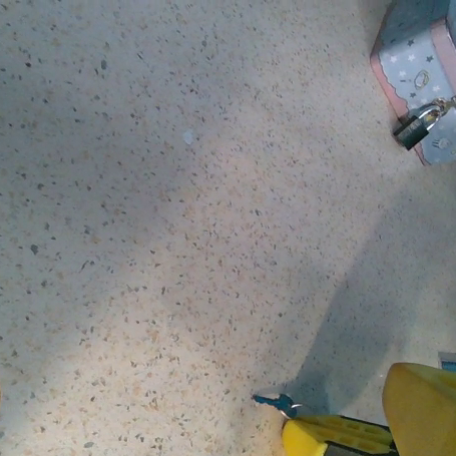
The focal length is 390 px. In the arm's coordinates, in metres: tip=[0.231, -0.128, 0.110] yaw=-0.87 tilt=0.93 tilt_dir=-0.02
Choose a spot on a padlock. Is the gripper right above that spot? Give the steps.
Padlock: pixel (414, 127)
Where the gripper would land: (36, 349)
Gap right in the image ≈ 0.389 m
Gap up in the image ≈ 0.213 m
Image right, in the arm's axes = (cos(yaw), sin(yaw)) = (cos(-0.87), sin(-0.87)) = (0.645, -0.764)
Image up, in the arm's axes = (-sin(yaw), cos(yaw)) = (0.764, 0.645)
Move = gap right · image right + gap up · image up = 0.389 · (0.645, -0.764) + 0.213 · (0.764, 0.645) = (0.414, -0.160) m
Goal = tip + move = (0.231, -0.128) + (0.414, -0.160) = (0.645, -0.288) m
Length of the move = √(0.414² + (-0.160)²) = 0.444 m
Lined up (within 0.02 m)? 0.444 ≥ 0.02, so no
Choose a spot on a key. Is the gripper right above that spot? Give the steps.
Key: pixel (276, 402)
Where the gripper would land: (36, 349)
Gap right in the image ≈ 0.161 m
Gap up in the image ≈ -0.045 m
Image right, in the arm's axes = (cos(yaw), sin(yaw)) = (cos(-0.87), sin(-0.87)) = (0.645, -0.764)
Image up, in the arm's axes = (-sin(yaw), cos(yaw)) = (0.764, 0.645)
Move = gap right · image right + gap up · image up = 0.161 · (0.645, -0.764) + (-0.045) · (0.764, 0.645) = (0.069, -0.152) m
Goal = tip + move = (0.231, -0.128) + (0.069, -0.152) = (0.300, -0.280) m
Length of the move = √(0.069² + (-0.152)²) = 0.167 m
Lined up (within 0.02 m)? 0.167 ≥ 0.02, so no
